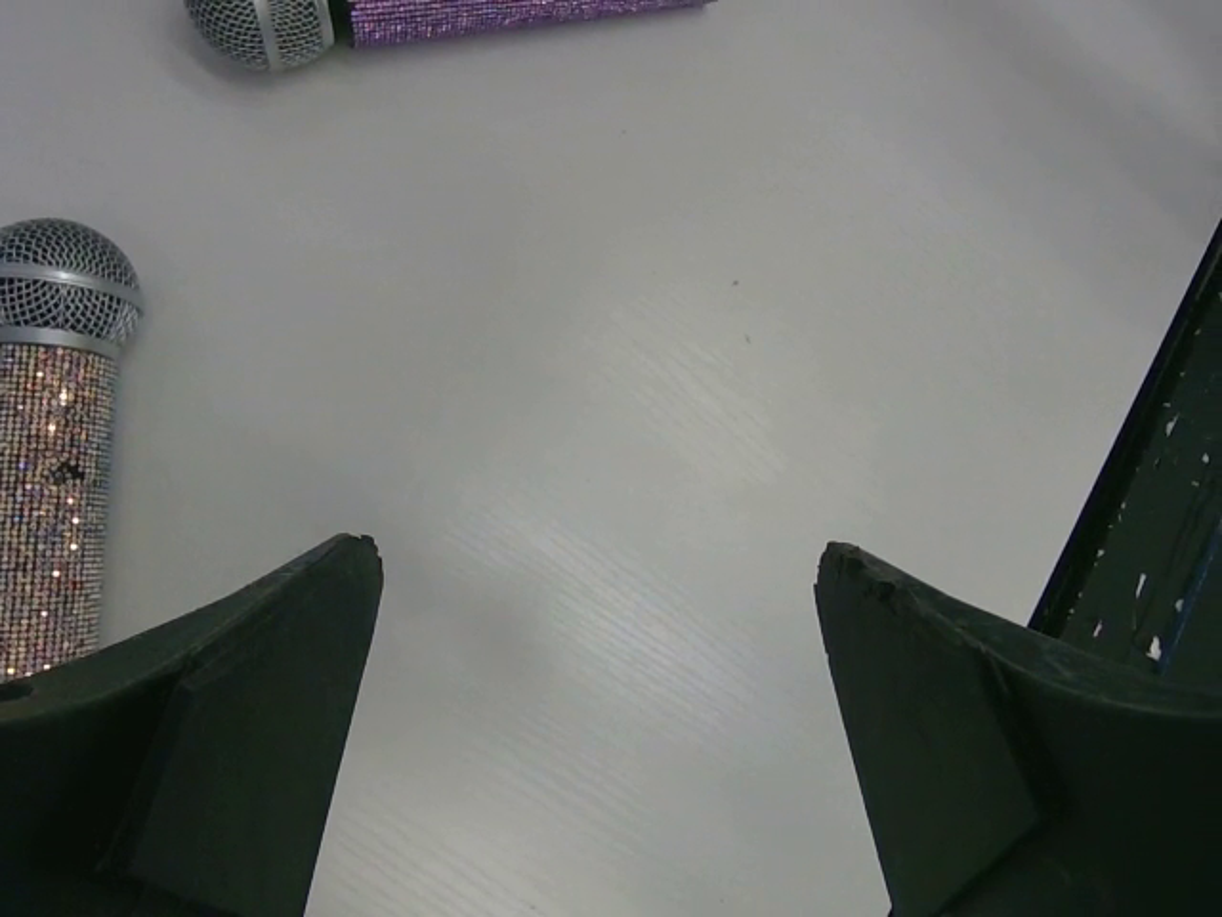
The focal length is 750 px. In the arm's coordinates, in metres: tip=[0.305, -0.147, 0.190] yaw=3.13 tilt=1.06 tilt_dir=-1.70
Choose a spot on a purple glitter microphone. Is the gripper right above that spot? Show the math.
Purple glitter microphone: pixel (256, 33)
Going straight down, the gripper lands at: (513, 572)
Error right in the image ~ -0.107 m
Error up in the image ~ 0.204 m
Image right, in the arm's axes = (cos(yaw), sin(yaw)) = (cos(3.13), sin(3.13)) = (-1.000, 0.012)
Image up, in the arm's axes = (-sin(yaw), cos(yaw)) = (-0.012, -1.000)
Move = error right * image right + error up * image up = -0.107 * (-1.000, 0.012) + 0.204 * (-0.012, -1.000) = (0.105, -0.205) m
Target = tip + move = (0.305, -0.147) + (0.105, -0.205) = (0.410, -0.352) m
Length of the move = sqrt(0.105**2 + (-0.205)**2) = 0.230 m
Lined up (within 0.02 m)? 0.230 >= 0.02, so no
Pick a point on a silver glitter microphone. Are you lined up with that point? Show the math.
Silver glitter microphone: pixel (69, 287)
Going straight down, the gripper lands at: (513, 572)
Error right in the image ~ -0.155 m
Error up in the image ~ 0.092 m
Image right, in the arm's axes = (cos(yaw), sin(yaw)) = (cos(3.13), sin(3.13)) = (-1.000, 0.012)
Image up, in the arm's axes = (-sin(yaw), cos(yaw)) = (-0.012, -1.000)
Move = error right * image right + error up * image up = -0.155 * (-1.000, 0.012) + 0.092 * (-0.012, -1.000) = (0.154, -0.094) m
Target = tip + move = (0.305, -0.147) + (0.154, -0.094) = (0.459, -0.241) m
Length of the move = sqrt(0.154**2 + (-0.094)**2) = 0.180 m
Lined up (within 0.02 m)? 0.180 >= 0.02, so no
